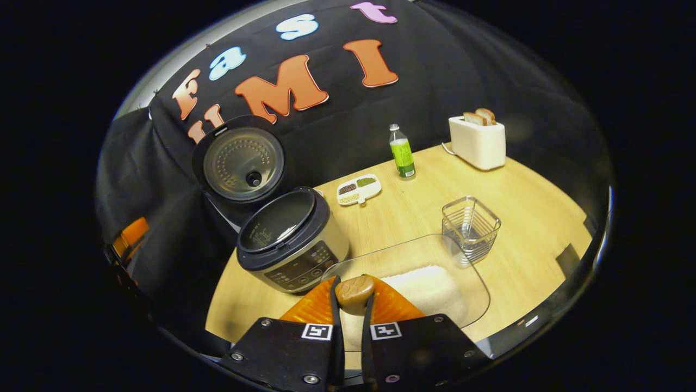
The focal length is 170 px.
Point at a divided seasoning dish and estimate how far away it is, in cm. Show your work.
Location: (359, 189)
Edges: (337, 199), (379, 182)
Span in the image = √((379 − 337)² + (199 − 182)²) = 45 px
True span ≈ 16.5 cm
Distance = focal length × true span ÷ span in the image = 170 × 16.5 ÷ 45 = 62.3 cm
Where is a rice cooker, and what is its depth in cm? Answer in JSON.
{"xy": [290, 247], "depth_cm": 25.0}
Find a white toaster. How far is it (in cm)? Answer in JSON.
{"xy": [479, 142], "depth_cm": 38.6}
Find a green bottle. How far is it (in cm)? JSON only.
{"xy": [402, 158], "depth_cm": 53.6}
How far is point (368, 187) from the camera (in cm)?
60.7
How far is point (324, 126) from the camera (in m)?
0.685
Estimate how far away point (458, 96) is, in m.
0.580
